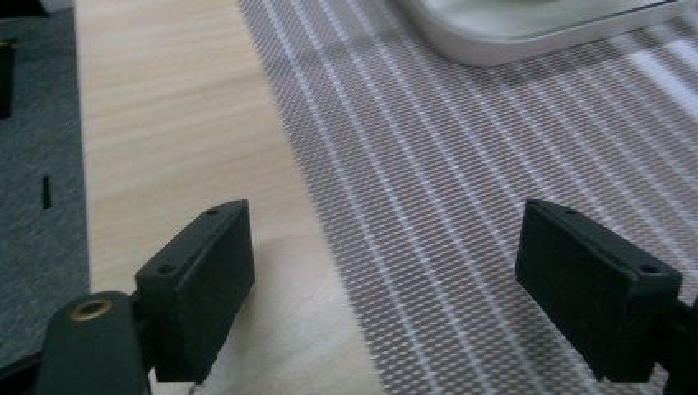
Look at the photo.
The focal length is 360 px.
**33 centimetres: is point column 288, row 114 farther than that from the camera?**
no

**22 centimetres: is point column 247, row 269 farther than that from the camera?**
no

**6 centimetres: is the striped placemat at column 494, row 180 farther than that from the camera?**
yes

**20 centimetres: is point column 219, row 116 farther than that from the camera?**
no

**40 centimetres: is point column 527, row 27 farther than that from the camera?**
no

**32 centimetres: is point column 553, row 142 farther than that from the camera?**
no

